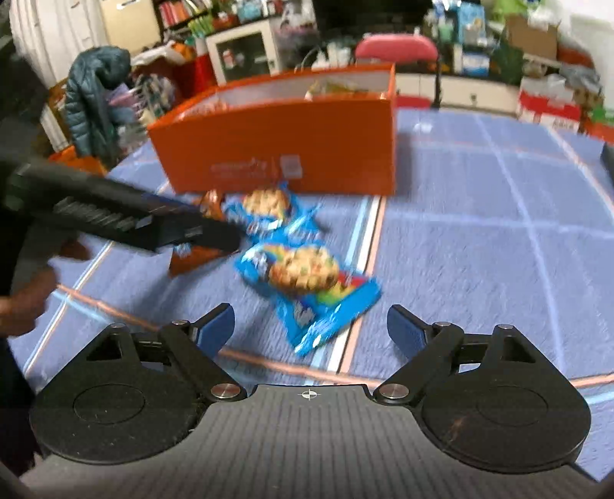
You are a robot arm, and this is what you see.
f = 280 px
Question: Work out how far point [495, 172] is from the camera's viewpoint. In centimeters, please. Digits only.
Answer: 28.2

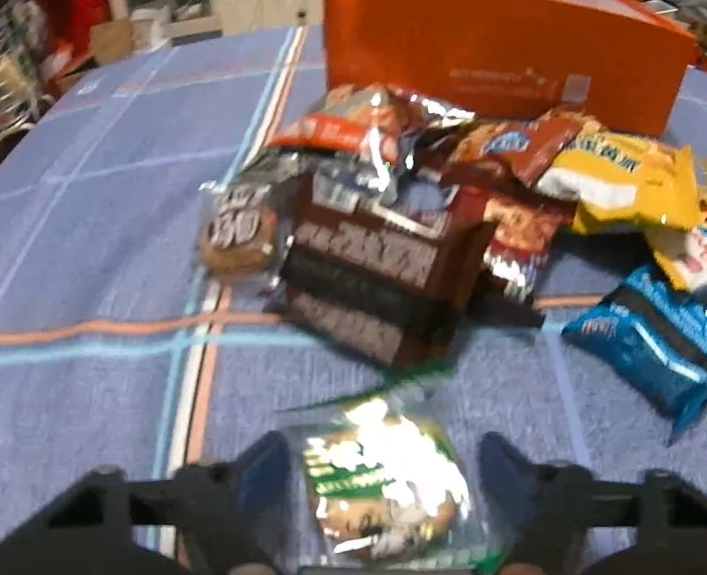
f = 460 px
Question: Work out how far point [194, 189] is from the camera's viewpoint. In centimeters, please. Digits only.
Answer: 27.8

